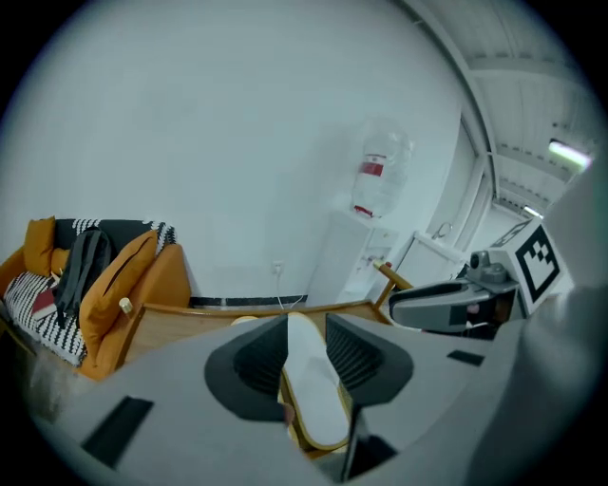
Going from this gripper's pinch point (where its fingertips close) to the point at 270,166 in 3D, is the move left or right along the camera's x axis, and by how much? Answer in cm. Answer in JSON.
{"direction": "left", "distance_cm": 16.5}

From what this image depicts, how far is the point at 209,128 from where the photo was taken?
1.513ft

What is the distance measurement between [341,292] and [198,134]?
3.562 feet

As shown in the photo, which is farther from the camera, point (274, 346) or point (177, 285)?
point (177, 285)

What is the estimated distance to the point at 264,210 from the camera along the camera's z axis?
722 millimetres

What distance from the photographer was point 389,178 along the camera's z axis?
1.921ft

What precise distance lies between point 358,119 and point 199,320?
105.8cm

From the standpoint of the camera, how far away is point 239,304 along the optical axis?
968mm

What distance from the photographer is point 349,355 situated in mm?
67

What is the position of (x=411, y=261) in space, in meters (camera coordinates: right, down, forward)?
(1.107, 0.179, 1.250)

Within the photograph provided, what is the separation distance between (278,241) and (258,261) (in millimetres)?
181

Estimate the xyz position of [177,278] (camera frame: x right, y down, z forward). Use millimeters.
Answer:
(-657, 181, 594)

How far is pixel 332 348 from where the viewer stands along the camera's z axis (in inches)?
3.42

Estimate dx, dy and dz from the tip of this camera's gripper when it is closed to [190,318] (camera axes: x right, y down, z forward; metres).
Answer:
(-0.248, 0.106, 0.128)

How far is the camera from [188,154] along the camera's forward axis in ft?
1.580

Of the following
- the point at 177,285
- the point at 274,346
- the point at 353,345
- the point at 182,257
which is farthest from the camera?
the point at 182,257

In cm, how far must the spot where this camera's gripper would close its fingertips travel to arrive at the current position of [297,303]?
111.5

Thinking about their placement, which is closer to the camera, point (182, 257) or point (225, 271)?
point (182, 257)

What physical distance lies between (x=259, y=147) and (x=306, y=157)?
0.752 ft

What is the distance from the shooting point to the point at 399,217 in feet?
3.424

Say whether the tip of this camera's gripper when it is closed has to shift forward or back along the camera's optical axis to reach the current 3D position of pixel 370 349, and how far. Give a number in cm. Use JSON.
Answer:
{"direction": "back", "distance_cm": 5.9}

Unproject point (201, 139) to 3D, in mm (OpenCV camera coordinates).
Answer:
(-451, -469, 472)

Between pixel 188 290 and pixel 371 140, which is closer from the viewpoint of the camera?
pixel 371 140

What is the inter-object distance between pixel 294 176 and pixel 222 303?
0.978m

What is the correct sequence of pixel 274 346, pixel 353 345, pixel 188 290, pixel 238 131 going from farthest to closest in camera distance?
pixel 188 290
pixel 238 131
pixel 274 346
pixel 353 345

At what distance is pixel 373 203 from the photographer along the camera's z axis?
66.5 centimetres

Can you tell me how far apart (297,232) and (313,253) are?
20.1 centimetres
